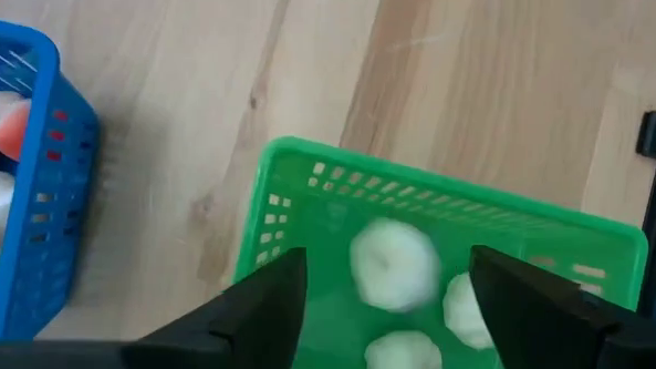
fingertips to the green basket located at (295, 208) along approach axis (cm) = 6.0
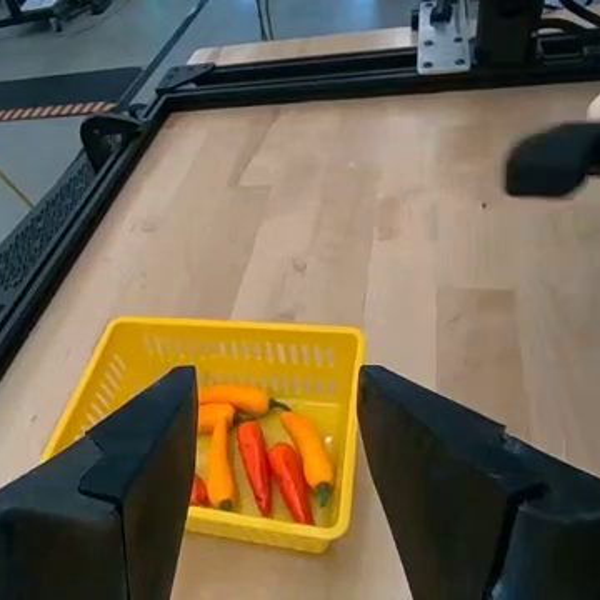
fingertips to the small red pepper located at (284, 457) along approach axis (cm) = 14.8
